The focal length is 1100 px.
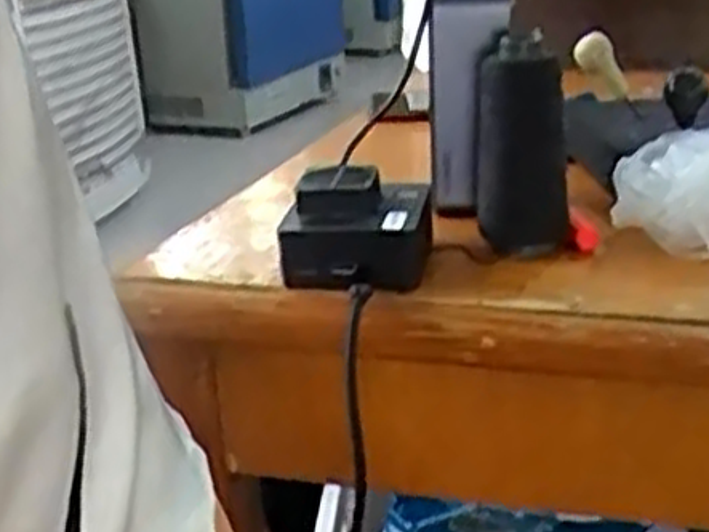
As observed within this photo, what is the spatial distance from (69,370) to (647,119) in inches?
21.63

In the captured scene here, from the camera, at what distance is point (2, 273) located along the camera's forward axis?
256 millimetres

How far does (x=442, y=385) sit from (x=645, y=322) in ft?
0.378

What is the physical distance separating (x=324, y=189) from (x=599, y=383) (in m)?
0.177

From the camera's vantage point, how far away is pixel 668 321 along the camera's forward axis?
1.649 feet

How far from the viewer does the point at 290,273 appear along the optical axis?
0.566m

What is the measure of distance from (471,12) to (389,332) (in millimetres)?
215

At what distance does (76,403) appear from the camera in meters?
0.284

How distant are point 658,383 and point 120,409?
0.290 m

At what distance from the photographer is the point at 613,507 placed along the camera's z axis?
0.545 meters

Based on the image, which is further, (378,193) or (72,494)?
(378,193)

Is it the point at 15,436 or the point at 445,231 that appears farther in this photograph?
the point at 445,231

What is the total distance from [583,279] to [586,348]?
0.209 ft

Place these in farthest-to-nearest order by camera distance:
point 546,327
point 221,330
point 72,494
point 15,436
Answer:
point 221,330, point 546,327, point 72,494, point 15,436

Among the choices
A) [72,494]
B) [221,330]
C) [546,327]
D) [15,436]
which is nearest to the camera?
[15,436]

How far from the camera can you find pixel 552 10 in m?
1.163

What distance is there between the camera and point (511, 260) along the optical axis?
1.894 ft

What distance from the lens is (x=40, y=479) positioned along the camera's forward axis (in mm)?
280

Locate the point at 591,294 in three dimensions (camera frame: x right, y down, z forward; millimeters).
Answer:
(118, 14, 540)

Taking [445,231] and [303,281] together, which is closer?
[303,281]

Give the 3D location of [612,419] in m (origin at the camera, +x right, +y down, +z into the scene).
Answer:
(0.125, 0.074, 0.525)

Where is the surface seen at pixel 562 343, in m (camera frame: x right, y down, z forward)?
(0.097, 0.036, 0.508)

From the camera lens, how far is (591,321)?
0.512m
